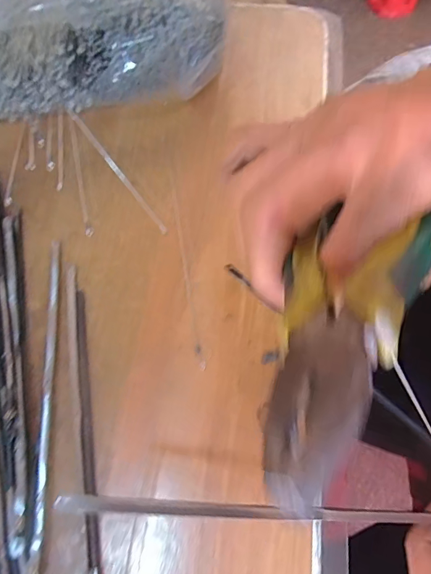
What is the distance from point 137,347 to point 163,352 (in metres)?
0.016

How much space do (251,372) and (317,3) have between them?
1596mm

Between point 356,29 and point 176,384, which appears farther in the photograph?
point 356,29

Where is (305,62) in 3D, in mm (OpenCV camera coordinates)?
(70, -175, 304)

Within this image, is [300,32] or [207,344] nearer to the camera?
[207,344]

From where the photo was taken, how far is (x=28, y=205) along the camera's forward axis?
26.9cm

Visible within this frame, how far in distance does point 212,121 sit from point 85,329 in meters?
0.176

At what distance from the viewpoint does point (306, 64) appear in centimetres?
30.4

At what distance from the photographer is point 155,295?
239 mm

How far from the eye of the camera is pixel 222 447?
0.673 ft

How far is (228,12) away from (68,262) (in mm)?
256

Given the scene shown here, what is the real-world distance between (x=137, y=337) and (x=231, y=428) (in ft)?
0.241

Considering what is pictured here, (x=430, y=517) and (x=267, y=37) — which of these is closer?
(x=430, y=517)

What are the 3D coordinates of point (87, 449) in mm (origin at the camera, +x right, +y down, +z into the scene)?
(-68, 86, 206)

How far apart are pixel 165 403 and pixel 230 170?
0.128 m

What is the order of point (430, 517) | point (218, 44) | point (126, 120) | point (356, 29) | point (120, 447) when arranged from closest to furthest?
1. point (430, 517)
2. point (120, 447)
3. point (218, 44)
4. point (126, 120)
5. point (356, 29)

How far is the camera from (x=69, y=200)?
268 mm

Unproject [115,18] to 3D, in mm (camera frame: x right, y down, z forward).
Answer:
(-61, -163, 238)

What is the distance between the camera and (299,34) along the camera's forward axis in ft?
1.048

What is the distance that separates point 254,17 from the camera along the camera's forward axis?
0.332 metres

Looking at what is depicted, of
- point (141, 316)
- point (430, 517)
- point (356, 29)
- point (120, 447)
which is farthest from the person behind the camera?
point (356, 29)

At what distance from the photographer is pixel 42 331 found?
0.234 meters

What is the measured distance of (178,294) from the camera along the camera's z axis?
239mm
